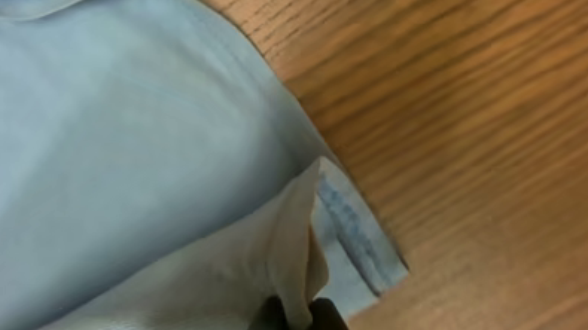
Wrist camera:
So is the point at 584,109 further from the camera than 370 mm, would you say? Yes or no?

No

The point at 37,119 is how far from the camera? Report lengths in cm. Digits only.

21.1

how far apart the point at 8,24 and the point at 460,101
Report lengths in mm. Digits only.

195

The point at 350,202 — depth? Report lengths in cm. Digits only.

21.8

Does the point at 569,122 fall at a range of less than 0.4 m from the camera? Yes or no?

Yes

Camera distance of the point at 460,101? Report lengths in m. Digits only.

0.206

